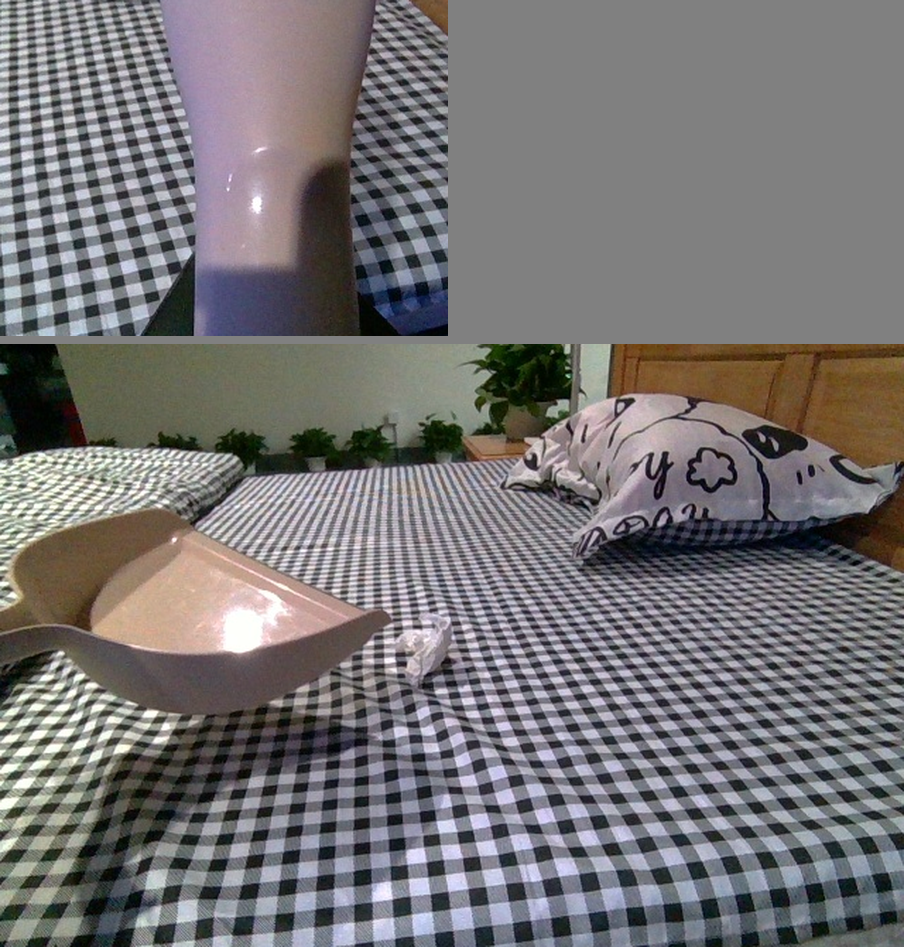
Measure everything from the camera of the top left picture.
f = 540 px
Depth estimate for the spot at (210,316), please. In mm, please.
It's roughly 73 millimetres from the lens.

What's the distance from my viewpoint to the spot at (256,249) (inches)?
Close to 2.8 inches.

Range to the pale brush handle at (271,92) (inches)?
Roughly 3.1 inches from the viewpoint.

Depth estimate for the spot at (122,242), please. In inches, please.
Depth: 16.6 inches.

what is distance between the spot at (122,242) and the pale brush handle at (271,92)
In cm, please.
My estimate is 36.0 centimetres.

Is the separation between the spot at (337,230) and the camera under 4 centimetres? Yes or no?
No

